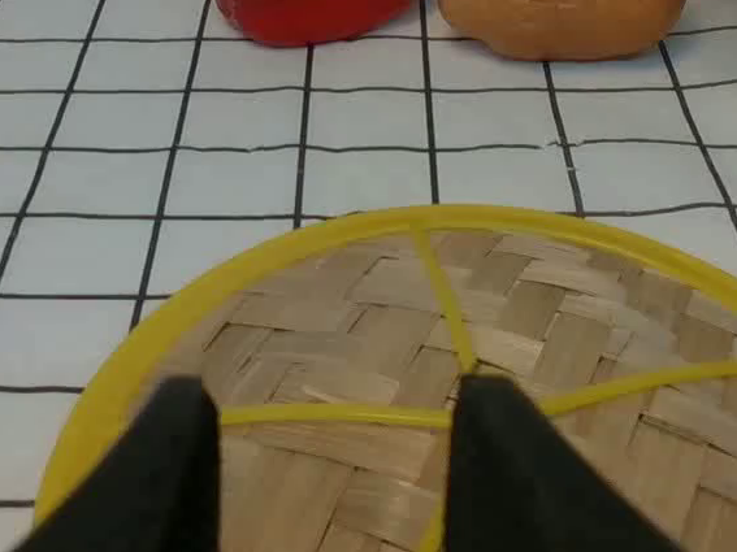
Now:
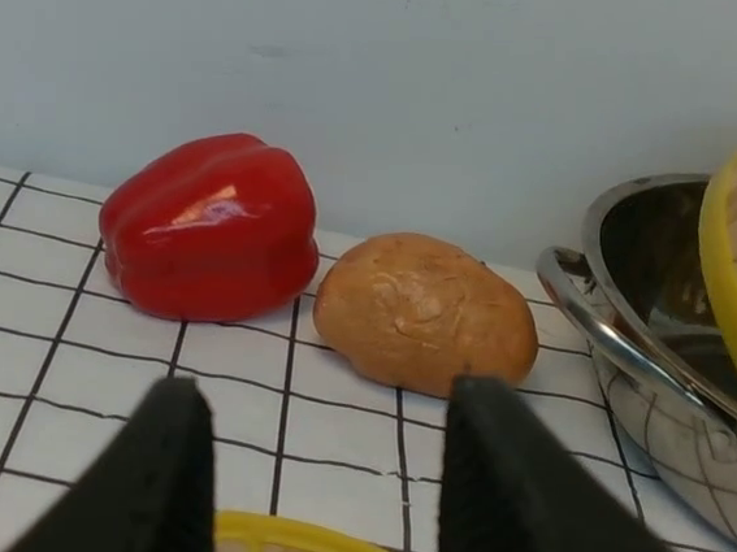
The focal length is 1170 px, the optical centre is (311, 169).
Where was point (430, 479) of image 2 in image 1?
[594, 140]
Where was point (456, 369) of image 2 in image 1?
[601, 24]
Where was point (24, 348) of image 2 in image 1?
[157, 104]
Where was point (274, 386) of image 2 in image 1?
[414, 87]
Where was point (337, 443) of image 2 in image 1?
[489, 127]
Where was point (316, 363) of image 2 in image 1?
[453, 55]
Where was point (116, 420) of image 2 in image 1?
[262, 151]
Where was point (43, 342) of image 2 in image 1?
[174, 94]
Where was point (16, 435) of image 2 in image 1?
[168, 184]
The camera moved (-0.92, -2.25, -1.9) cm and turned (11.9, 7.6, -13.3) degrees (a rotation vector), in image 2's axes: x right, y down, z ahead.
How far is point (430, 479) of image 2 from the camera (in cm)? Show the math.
In image 1: (594, 140)
Lens distortion: small
Corrected for the turn = (594, 140) rotated by (-11.9, -7.6, 13.3) degrees = (410, 430)
Parallax in y = 430 − 479 = -49 px
Pixels from centre = 430 − 169 = 261 px
Depth = (focal length × move down − pixels from centre × move ahead) ÷ parallax = (1170 × (-2.25) − 261 × (-1.9)) ÷ (-49) = (-2632.5 − (-495.9)) ÷ (-49) = -2136.6 ÷ (-49) = 43.6 cm
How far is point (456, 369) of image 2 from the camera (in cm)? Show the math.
In image 1: (601, 24)
Lens distortion: small
Corrected for the turn = (601, 24) rotated by (-11.9, -7.6, 13.3) degrees = (439, 318)
Parallax in y = 318 − 369 = -51 px
Pixels from centre = 318 − 169 = 149 px
Depth = (focal length × move down − pixels from centre × move ahead) ÷ parallax = (1170 × (-2.25) − 149 × (-1.9)) ÷ (-51) = (-2632.5 − (-283.1)) ÷ (-51) = -2349.4 ÷ (-51) = 46.1 cm
